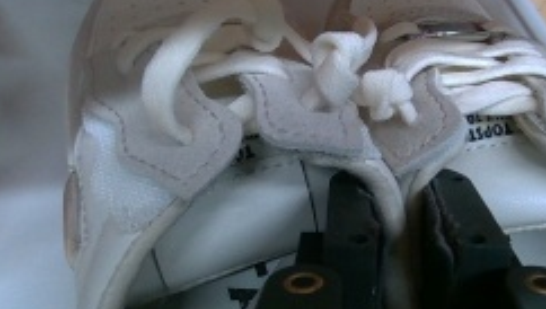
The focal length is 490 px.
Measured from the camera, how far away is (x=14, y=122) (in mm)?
191

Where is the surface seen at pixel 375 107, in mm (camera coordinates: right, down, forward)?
(21, -10, 99)

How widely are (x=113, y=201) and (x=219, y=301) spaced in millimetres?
28

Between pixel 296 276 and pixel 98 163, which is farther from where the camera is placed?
pixel 98 163

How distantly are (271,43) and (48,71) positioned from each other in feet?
0.434

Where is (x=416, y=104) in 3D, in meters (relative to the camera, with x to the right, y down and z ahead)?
(0.030, -0.010, 0.099)

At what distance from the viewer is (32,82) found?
0.202 meters

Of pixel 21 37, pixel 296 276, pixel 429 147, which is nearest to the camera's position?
pixel 296 276

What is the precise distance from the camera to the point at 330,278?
69 millimetres

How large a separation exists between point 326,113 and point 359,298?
0.123ft

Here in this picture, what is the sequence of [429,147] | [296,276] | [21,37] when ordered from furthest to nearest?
[21,37] > [429,147] > [296,276]

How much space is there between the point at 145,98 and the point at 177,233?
0.026 metres

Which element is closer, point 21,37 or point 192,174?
point 192,174

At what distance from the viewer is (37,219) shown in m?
0.169

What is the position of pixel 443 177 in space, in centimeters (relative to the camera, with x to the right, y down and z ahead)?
(3.3, 0.4, 9.2)

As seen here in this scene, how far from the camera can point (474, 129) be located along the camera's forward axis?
4.06 inches

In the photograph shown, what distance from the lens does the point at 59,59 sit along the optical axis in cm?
20.8

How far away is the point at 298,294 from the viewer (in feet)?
0.218

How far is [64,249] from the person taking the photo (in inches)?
6.42

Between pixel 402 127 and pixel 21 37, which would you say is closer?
pixel 402 127

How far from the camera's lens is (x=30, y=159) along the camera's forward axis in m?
0.183

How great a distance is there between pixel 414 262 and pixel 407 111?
0.100 feet
